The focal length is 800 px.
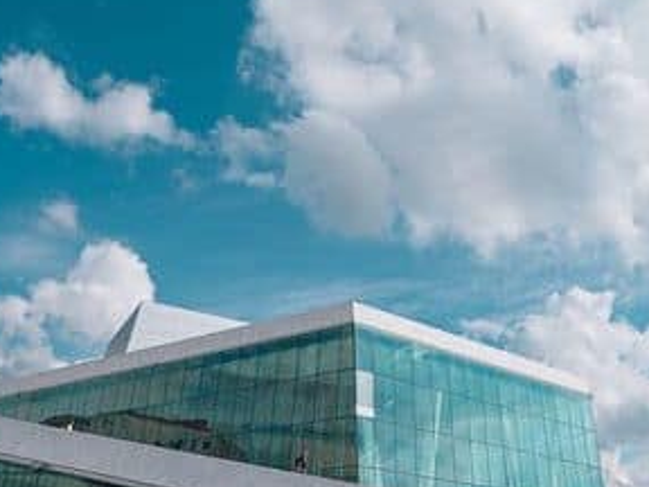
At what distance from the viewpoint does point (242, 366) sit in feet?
129

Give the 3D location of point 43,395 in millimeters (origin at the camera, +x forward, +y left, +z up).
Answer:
(48715, 15662, -8910)

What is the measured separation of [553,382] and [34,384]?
1173 inches

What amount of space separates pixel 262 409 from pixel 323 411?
3497 millimetres

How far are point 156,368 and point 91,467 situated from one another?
13.6 m

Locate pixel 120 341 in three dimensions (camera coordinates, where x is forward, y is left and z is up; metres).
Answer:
(52.98, 12.45, -6.39)

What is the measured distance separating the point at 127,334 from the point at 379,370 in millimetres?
22307

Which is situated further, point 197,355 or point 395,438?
point 197,355

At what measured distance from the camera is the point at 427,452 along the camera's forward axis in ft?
117

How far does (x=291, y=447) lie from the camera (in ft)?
116

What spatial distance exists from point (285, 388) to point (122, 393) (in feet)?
38.1

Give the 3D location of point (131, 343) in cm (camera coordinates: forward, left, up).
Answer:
(5099, 1133, -630)

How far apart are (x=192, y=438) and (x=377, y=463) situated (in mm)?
9967

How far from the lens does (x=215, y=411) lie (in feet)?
128

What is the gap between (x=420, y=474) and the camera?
35.2 meters

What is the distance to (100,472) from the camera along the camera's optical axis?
29214 millimetres

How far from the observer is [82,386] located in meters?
47.1

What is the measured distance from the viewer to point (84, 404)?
4644 centimetres

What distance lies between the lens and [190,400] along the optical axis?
133 feet
